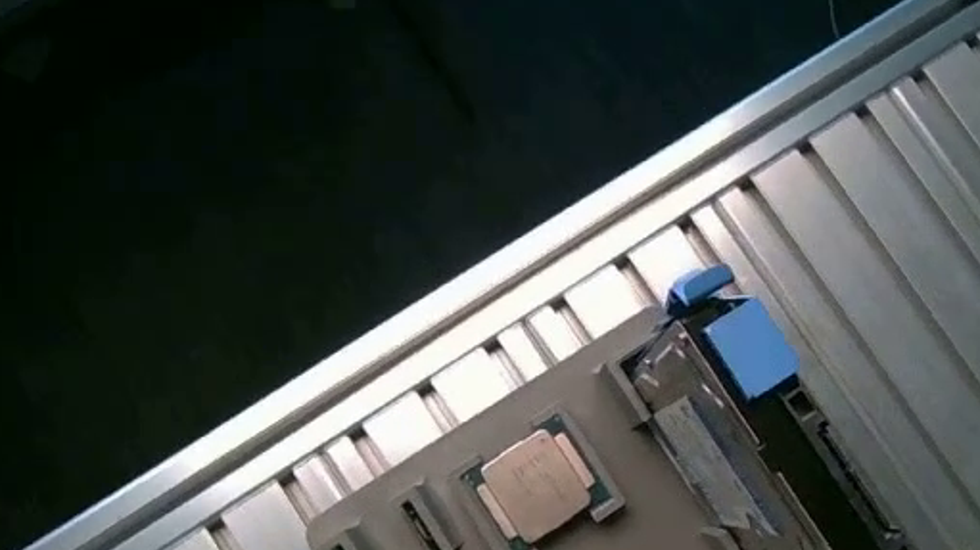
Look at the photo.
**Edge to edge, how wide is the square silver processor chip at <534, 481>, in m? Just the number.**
0.038

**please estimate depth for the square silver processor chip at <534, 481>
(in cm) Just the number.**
35.4

